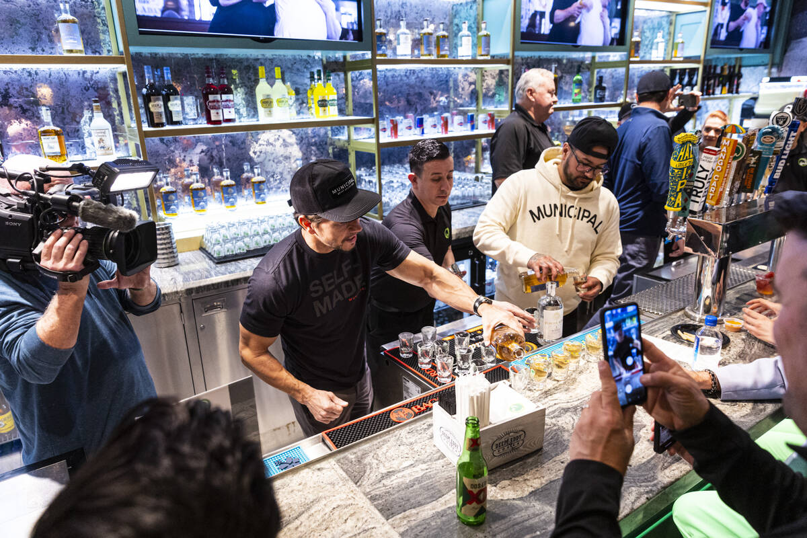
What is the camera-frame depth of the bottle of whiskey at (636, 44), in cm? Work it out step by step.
Opposite edges: (636, 30), (634, 59)
Physical size across the view ~ 31.5 cm
Size in pixels = sqrt((636 - 634)**2 + (59 - 30)**2) = 29 px
Focal length ~ 530 px
Distance = focal length * physical size / size in pixels = 530 * 31.5 / 29 = 575.7 cm
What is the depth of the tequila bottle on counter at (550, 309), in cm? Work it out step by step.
Opposite edges: (550, 281), (550, 343)
Physical size across the view ~ 23.8 cm
Size in pixels = 343 - 281 = 62 px
Distance = focal length * physical size / size in pixels = 530 * 23.8 / 62 = 203.5 cm
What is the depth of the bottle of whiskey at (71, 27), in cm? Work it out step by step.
Opposite edges: (63, 0), (73, 54)
Physical size across the view ~ 29.8 cm
Size in pixels = sqrt((73 - 63)**2 + (54 - 0)**2) = 55 px
Distance = focal length * physical size / size in pixels = 530 * 29.8 / 55 = 287.2 cm
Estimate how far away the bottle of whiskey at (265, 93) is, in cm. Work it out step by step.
Opposite edges: (260, 65), (266, 120)
Physical size across the view ~ 37.0 cm
Size in pixels = sqrt((266 - 260)**2 + (120 - 65)**2) = 55 px
Distance = focal length * physical size / size in pixels = 530 * 37.0 / 55 = 356.5 cm
